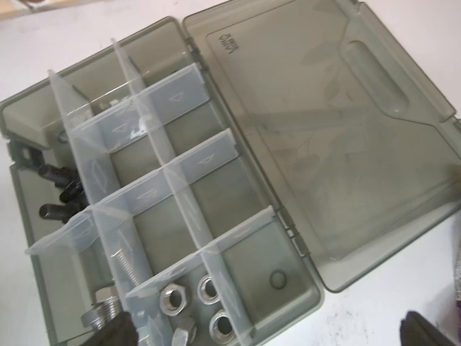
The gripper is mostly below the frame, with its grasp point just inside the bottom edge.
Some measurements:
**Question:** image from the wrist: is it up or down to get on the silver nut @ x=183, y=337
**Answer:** Down, in its own frame.

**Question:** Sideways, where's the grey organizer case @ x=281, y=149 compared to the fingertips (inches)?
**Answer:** 0.7 inches to the right or so.

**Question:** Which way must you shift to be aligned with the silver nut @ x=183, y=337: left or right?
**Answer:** My answer: left.

